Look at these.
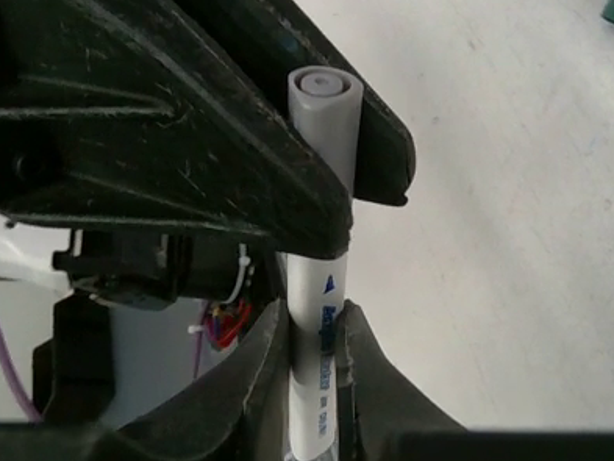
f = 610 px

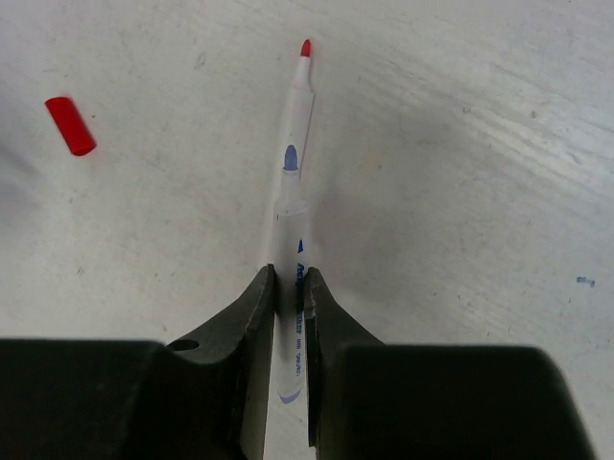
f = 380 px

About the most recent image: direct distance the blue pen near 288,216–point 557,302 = 0.121 metres.
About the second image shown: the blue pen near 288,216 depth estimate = 0.141 metres.
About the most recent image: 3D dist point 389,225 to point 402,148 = 0.034 metres.
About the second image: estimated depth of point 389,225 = 0.171 metres.
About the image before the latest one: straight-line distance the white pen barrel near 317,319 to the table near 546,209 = 0.176 metres.
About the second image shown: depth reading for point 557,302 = 0.158 metres.
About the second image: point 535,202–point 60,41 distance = 0.245 metres.
